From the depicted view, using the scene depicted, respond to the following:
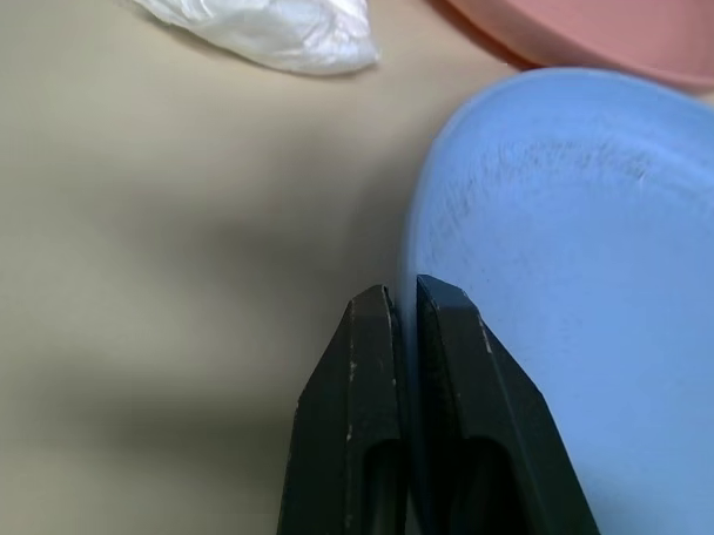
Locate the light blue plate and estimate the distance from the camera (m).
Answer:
(592, 282), 0.136 m

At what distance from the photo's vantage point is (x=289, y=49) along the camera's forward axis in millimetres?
137

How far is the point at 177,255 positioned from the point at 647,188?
15.6 centimetres

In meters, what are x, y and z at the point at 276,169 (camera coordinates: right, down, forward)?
(-0.023, -0.029, 0.136)

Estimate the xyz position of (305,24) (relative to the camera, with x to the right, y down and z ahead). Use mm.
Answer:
(-15, -70, 133)

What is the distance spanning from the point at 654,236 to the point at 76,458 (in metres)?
0.175

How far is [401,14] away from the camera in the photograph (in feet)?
0.594

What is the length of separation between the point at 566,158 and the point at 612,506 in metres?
0.103

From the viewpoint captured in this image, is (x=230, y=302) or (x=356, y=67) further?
(x=356, y=67)

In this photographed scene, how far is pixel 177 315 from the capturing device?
110 mm

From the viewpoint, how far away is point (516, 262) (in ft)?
0.426

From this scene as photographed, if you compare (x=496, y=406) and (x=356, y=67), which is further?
(x=356, y=67)

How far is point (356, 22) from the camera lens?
143 mm

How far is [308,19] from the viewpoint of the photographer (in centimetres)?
13.3

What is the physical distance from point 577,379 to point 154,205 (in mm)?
118

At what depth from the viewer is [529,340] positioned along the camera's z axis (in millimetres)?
119

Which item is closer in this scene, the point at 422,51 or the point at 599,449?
the point at 599,449

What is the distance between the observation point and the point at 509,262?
129 millimetres
